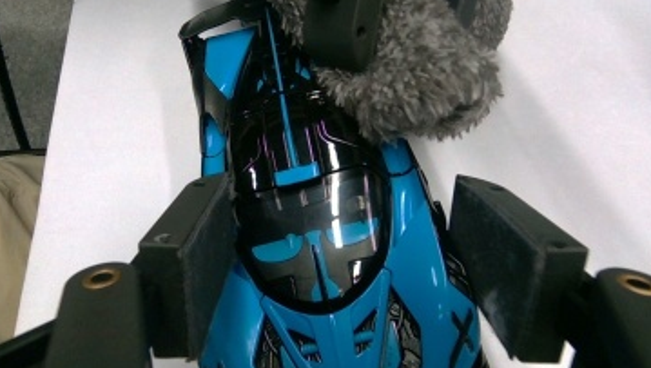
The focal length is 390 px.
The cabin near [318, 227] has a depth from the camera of 0.085 m.
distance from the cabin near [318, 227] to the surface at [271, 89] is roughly 0.036 m
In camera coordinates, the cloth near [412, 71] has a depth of 0.093 m.
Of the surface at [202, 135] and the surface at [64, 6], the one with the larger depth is the surface at [64, 6].
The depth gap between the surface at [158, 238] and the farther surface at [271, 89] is 0.032 m.
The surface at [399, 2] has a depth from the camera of 0.099 m.
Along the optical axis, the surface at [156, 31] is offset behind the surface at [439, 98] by 0.091 m.
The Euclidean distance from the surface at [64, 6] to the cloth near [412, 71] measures 1.459 m.
